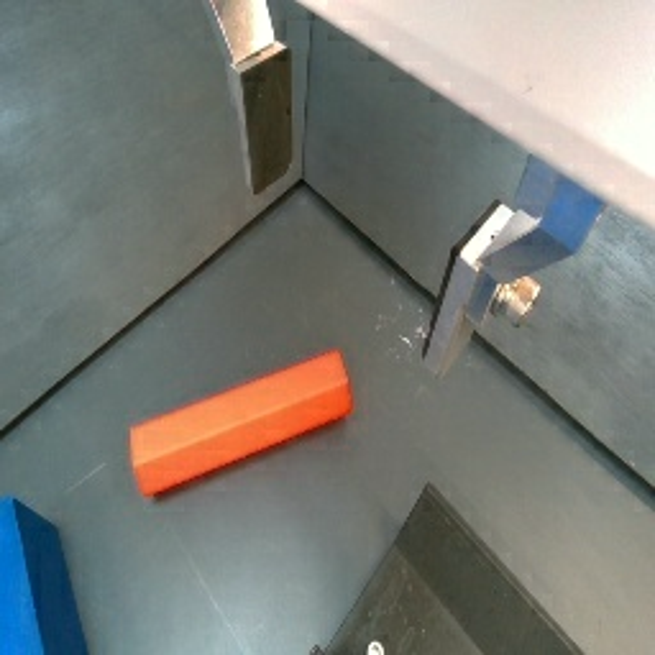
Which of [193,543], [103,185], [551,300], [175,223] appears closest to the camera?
[193,543]

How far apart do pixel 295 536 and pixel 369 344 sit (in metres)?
0.13

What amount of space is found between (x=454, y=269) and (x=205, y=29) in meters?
0.35

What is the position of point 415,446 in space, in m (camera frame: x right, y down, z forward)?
(0.072, 0.066, 0.301)

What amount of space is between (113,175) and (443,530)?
1.065ft

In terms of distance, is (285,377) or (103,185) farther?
(103,185)

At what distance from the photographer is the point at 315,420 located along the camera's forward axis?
0.29m

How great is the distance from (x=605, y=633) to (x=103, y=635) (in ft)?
1.02

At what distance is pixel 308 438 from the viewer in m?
0.30

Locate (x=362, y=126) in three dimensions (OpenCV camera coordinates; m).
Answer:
(0.041, -0.149, 0.389)

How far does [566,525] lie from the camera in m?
0.27

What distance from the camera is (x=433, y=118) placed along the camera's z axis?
352 millimetres

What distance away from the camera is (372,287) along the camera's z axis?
371 millimetres

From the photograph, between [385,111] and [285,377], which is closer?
[285,377]

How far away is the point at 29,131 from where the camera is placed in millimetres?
302

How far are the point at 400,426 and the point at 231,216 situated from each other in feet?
0.71

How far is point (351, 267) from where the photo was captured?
0.38 m

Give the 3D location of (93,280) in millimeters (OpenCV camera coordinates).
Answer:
(-187, -31, 329)

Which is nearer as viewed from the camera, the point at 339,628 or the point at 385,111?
the point at 339,628

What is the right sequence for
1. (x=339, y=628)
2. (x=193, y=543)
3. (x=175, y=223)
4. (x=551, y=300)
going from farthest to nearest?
(x=175, y=223), (x=551, y=300), (x=193, y=543), (x=339, y=628)

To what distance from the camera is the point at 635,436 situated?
281mm

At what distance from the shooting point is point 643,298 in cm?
27.8

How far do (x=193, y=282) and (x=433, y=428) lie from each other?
23.5cm
